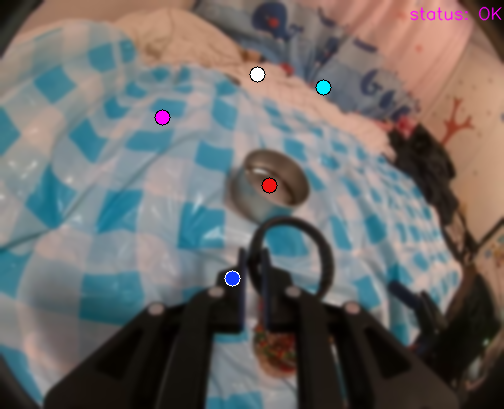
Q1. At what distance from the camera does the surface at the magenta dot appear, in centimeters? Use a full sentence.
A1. The surface at the magenta dot is at a depth of 25.4 centimetres.

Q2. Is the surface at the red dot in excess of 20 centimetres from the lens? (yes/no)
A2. yes

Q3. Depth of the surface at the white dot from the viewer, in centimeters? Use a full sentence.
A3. The estimated depth of the surface at the white dot from the camera is 69.0 centimetres.

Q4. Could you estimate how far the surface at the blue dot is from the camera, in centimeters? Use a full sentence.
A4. From the viewpoint of this photo, the surface at the blue dot is 9.1 centimetres away.

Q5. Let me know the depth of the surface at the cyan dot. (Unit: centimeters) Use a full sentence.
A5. In this image, the depth of the surface at the cyan dot is roughly 90.7 centimetres.

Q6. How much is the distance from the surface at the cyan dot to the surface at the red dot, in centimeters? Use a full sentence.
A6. As the crow flies, the surface at the cyan dot to the surface at the red dot is 97.2 centimetres.

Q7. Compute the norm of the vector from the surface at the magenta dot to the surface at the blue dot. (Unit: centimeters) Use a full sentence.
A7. The Euclidean distance from the surface at the magenta dot to the surface at the blue dot measures 26.7 centimetres.

